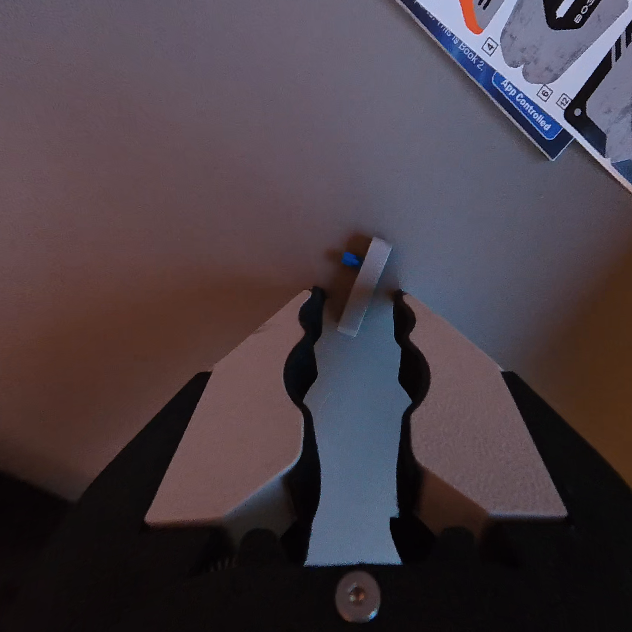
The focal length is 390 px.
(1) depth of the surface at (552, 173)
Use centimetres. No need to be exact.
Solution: 14cm
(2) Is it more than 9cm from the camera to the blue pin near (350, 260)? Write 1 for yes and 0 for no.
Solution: 1
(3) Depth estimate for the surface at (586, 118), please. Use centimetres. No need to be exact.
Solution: 13cm
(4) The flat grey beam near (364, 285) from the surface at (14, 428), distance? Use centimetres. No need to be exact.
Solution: 16cm
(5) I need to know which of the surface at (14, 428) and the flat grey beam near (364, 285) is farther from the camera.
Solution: the surface at (14, 428)
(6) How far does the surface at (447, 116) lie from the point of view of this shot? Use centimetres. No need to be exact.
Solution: 14cm
